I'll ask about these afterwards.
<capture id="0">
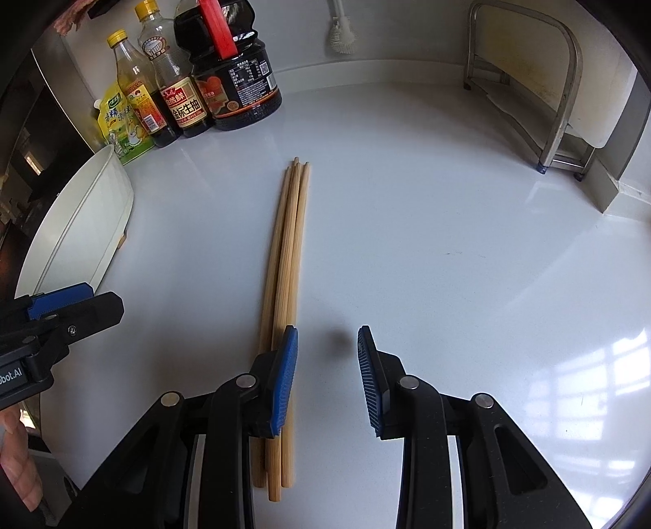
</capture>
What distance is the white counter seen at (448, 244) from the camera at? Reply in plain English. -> The white counter seen at (448, 244) sits about 0.150 m away.
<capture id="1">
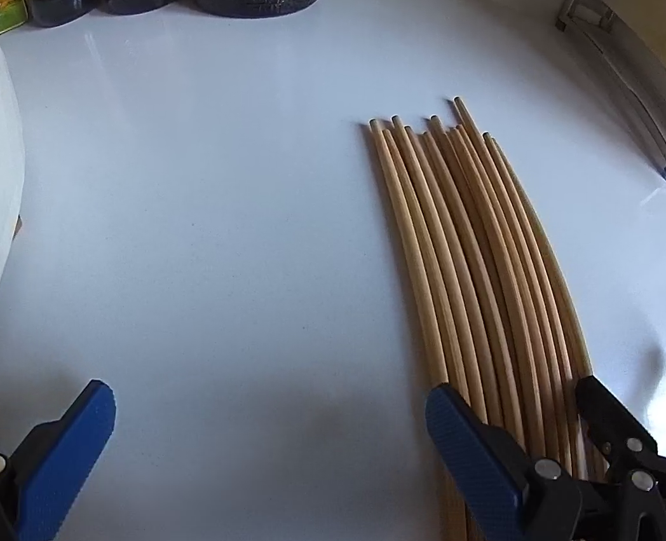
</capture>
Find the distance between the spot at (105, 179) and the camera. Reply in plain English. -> 0.153 m from the camera.
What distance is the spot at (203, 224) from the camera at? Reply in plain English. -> It's about 0.152 m away.
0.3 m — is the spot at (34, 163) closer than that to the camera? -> Yes
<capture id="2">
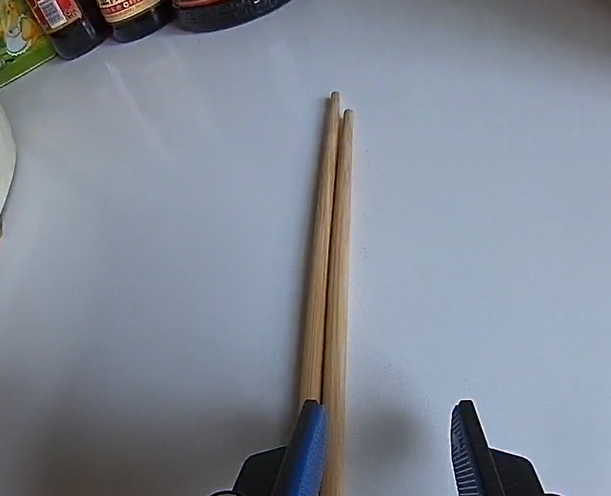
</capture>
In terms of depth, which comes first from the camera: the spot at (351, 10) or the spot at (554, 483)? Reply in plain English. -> The spot at (554, 483) is closer.
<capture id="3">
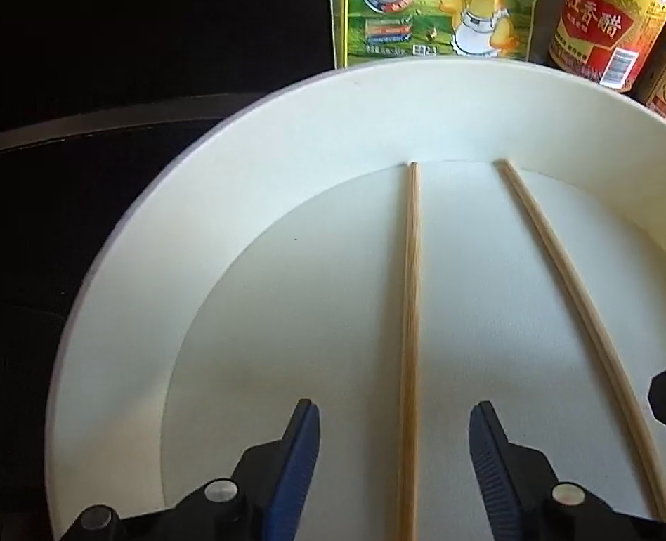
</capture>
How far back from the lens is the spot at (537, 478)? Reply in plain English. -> Close to 0.074 m.
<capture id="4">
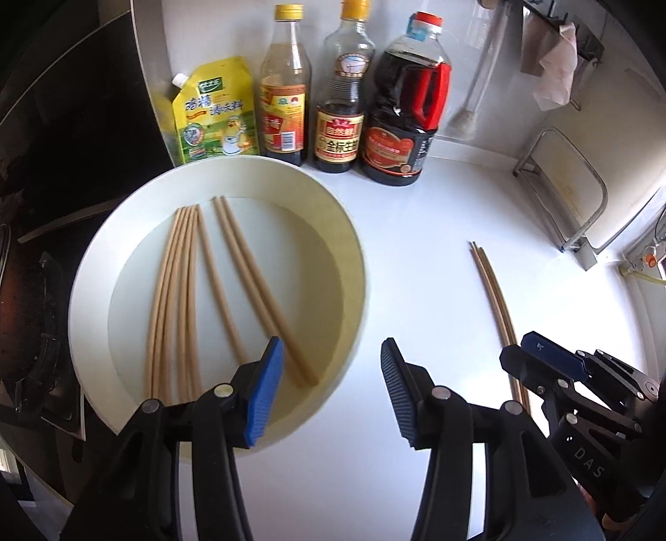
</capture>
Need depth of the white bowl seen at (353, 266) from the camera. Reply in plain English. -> 0.213 m or so.
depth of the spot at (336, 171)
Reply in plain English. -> It's 0.354 m away.
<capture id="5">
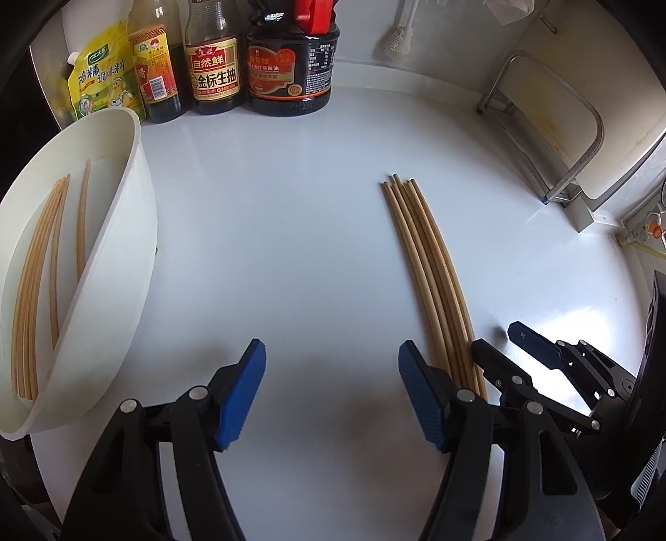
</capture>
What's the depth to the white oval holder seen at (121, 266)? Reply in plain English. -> It's about 0.098 m away.
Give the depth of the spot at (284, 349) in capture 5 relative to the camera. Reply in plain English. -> Close to 0.151 m.
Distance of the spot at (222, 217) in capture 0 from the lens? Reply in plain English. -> I'd say 0.195 m.
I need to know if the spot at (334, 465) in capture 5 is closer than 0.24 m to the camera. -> Yes
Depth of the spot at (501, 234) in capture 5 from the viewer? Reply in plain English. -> Roughly 0.216 m from the viewpoint.
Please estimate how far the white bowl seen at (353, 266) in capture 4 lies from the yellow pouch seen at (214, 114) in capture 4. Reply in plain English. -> I get 0.308 m.
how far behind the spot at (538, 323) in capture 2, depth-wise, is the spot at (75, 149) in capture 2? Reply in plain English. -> Approximately 0.137 m.
